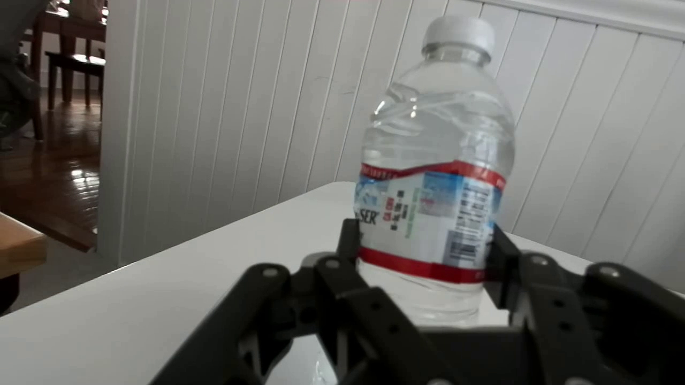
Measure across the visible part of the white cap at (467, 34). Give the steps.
Real span ≈ 2.7 cm
Opposite edges: (426, 30), (494, 38)
Span in pixels = √((494 − 426)² + (38 − 30)²) = 68 px
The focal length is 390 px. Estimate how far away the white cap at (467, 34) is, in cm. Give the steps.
Distance = focal length × real span ÷ span in pixels = 390 × 2.7 ÷ 68 = 15.5 cm
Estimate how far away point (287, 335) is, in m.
0.117
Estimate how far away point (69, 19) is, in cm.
268.1
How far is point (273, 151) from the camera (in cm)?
119.9
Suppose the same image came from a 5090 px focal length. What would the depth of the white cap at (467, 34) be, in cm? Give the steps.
Distance = focal length × real span ÷ span in pixels = 5090 × 2.7 ÷ 68 = 202.1 cm
